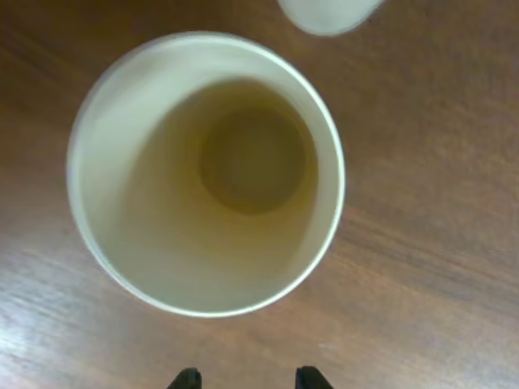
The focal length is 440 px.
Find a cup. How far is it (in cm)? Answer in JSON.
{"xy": [208, 170], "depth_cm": 30.6}
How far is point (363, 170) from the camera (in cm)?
29.9
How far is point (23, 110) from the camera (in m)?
0.320
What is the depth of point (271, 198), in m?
0.306
